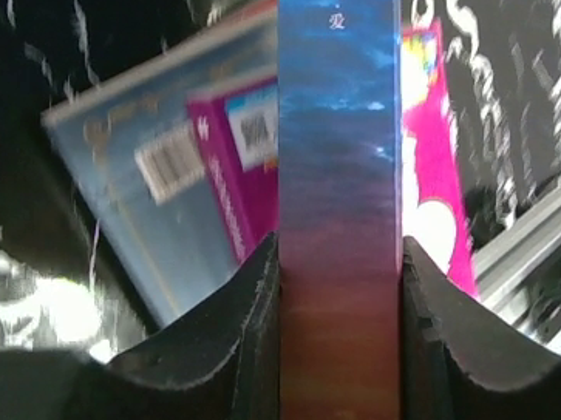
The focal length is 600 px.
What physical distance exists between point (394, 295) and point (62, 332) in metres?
0.206

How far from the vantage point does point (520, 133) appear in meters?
0.470

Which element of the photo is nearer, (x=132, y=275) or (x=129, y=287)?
(x=132, y=275)

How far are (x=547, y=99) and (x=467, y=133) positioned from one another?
0.386 feet

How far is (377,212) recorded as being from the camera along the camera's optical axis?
0.113 m

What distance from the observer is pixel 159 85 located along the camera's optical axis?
0.250 m

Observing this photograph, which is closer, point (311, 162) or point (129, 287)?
point (311, 162)

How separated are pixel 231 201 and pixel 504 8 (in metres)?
0.298

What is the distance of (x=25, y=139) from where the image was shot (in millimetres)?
257

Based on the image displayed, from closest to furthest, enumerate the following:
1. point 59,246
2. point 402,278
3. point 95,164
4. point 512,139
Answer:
point 402,278, point 95,164, point 59,246, point 512,139

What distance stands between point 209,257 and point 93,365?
0.240 metres

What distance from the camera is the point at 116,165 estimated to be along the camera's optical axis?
9.68 inches

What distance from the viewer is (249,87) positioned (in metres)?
0.248

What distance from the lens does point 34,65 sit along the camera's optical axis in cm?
25.4

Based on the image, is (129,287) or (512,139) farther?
(512,139)

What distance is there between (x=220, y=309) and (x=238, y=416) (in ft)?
0.086

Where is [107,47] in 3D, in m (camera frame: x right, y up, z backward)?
(-0.075, 0.072, -0.269)

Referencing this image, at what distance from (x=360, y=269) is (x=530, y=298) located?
440 mm

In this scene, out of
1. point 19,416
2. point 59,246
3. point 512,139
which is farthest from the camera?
point 512,139

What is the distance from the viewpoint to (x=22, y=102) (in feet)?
0.833

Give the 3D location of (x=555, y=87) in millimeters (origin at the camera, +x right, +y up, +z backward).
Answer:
(239, 107, -494)

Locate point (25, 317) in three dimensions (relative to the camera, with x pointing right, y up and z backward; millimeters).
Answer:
(-105, -44, -269)

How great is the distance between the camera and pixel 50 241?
0.270 meters
